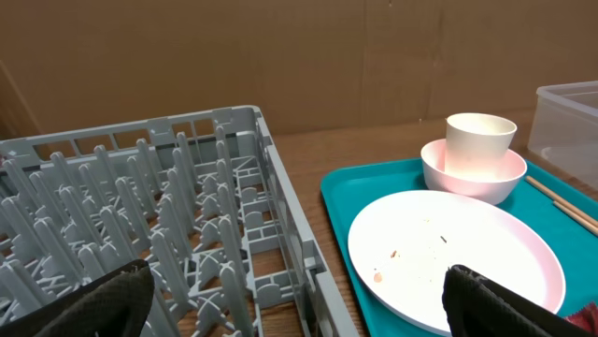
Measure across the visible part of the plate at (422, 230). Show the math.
Physical size ≈ 18.3 cm
Edge pixels: (359, 277), (541, 238)
Size in pixels = sqrt((541 - 359)^2 + (277 - 238)^2) = 186 px
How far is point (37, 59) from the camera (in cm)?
49.3
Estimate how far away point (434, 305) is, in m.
0.257
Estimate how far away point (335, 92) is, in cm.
58.0
